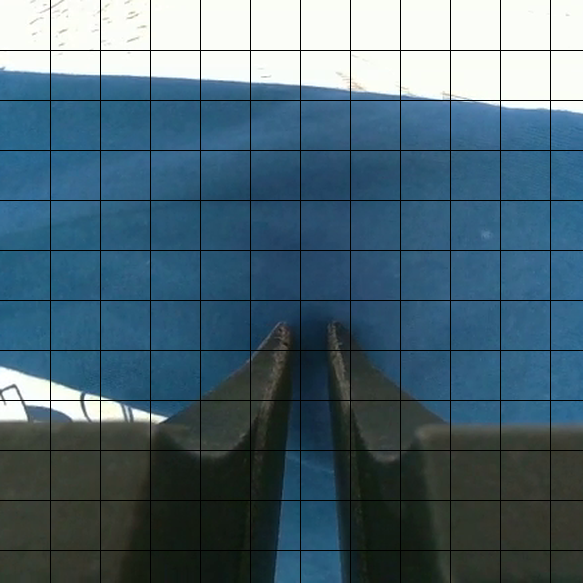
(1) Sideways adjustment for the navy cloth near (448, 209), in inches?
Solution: right 1.4 inches
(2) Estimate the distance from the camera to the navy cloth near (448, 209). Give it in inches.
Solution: 5.4 inches
